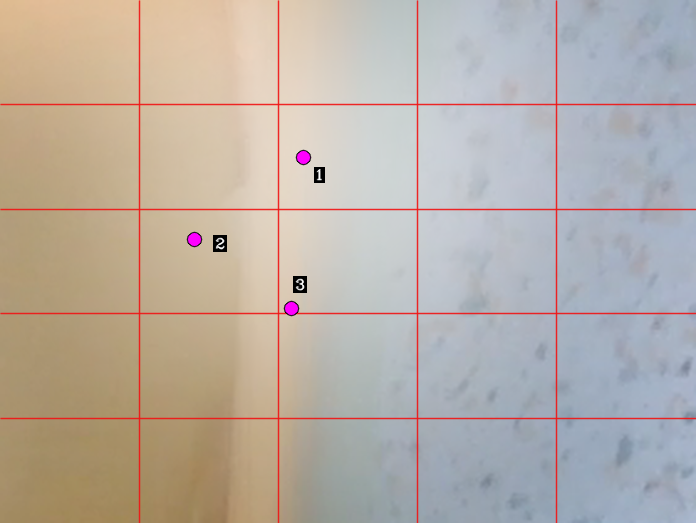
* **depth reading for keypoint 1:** 8 cm
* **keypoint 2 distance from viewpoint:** 8 cm
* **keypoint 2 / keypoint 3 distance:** 1 cm
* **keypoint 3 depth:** 9 cm
